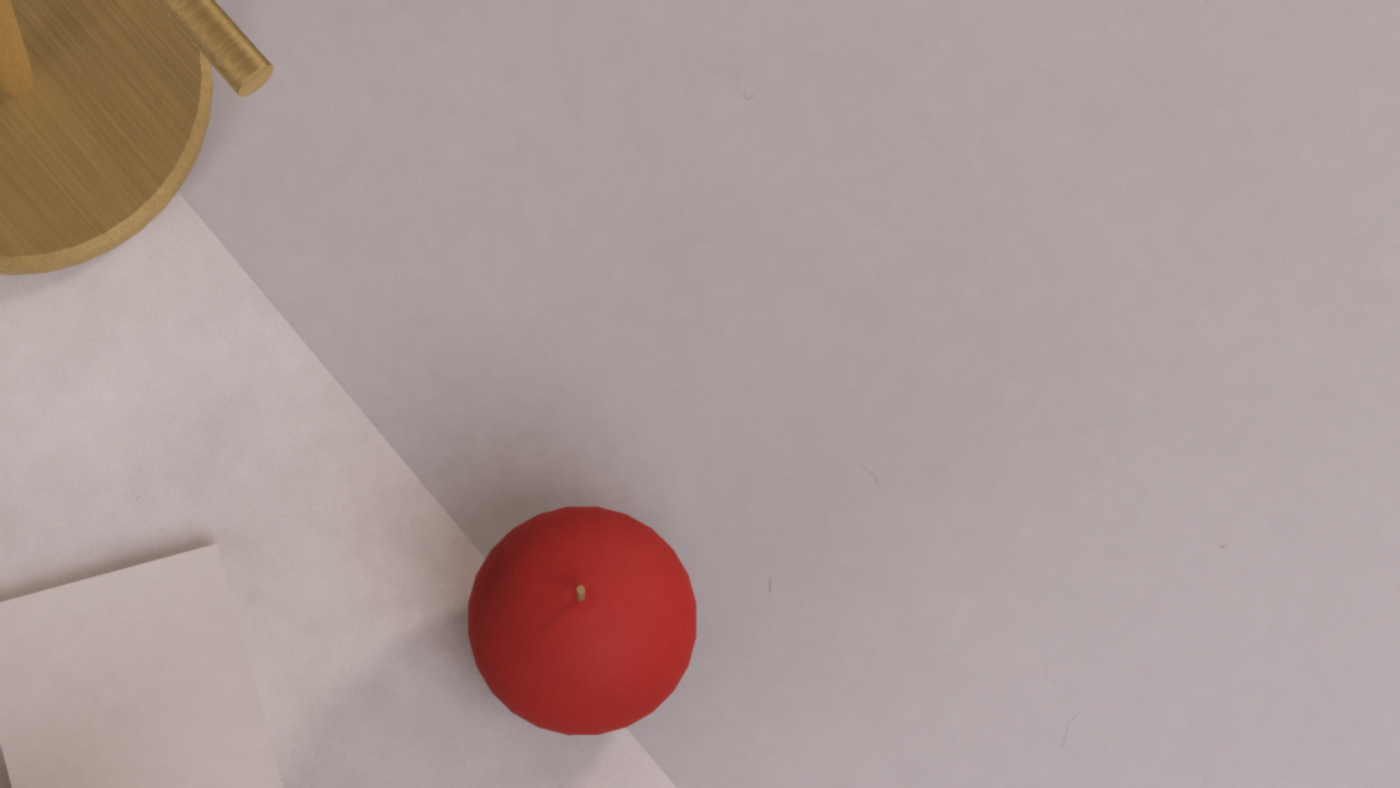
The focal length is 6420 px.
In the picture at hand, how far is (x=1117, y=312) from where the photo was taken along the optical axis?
2081 millimetres

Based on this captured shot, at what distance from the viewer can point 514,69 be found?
2101 mm

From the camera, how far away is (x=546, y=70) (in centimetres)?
210.1

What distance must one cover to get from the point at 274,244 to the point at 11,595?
5.63 inches

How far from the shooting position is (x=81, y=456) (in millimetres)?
2066

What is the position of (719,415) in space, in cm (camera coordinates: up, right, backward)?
(-0.7, 0.6, -207.1)

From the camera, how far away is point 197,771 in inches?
79.98

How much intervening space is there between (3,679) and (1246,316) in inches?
16.42

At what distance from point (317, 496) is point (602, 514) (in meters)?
0.11

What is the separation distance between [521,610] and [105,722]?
0.477 ft

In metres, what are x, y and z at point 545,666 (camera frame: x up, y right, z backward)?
(-0.084, -0.048, -1.988)

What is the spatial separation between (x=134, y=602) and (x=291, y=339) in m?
0.10

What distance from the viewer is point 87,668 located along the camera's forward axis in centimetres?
204.0

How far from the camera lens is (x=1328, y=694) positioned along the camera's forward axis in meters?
2.05

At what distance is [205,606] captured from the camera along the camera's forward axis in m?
2.04

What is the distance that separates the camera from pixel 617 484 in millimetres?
2065

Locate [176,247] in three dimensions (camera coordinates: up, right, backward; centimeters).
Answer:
(4.8, -17.0, -208.4)

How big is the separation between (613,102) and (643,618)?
197 millimetres
